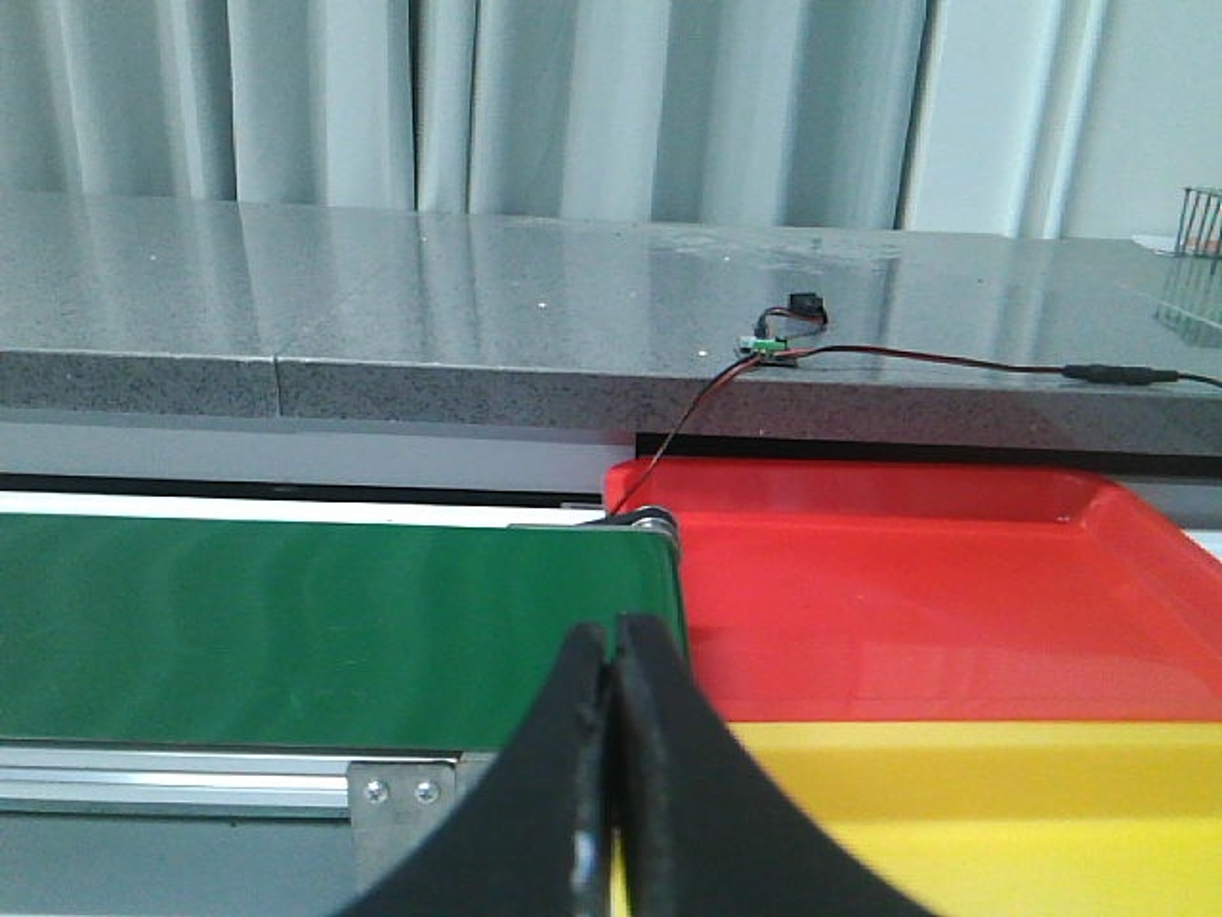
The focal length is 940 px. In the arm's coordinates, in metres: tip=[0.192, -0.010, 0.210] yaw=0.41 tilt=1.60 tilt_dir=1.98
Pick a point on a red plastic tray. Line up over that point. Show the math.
Red plastic tray: pixel (854, 591)
Going straight down, the gripper lands: below the picture
Gap right in the picture: about 0.133 m
Gap up in the picture: about 0.366 m
Picture right, in the arm's axes = (cos(yaw), sin(yaw)) = (cos(0.41), sin(0.41)) = (0.917, 0.399)
Picture up, in the arm's axes = (-sin(yaw), cos(yaw)) = (-0.399, 0.917)
Move = gap right * picture right + gap up * picture up = 0.133 * (0.917, 0.399) + 0.366 * (-0.399, 0.917) = (-0.024, 0.389) m
Target = tip + move = (0.192, -0.010) + (-0.024, 0.389) = (0.168, 0.379) m
Length of the move = sqrt((-0.024)^2 + 0.389^2) = 0.390 m
Lined up before the move (within 0.02 m)? 0.390 >= 0.02, so no
